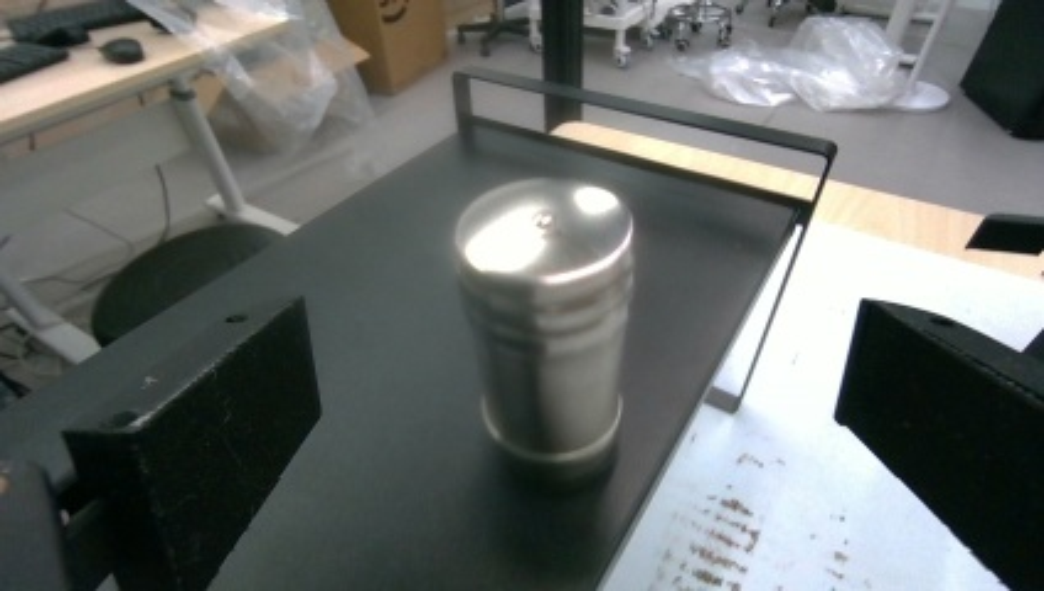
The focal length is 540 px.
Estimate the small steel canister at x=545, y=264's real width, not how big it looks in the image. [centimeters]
3.4

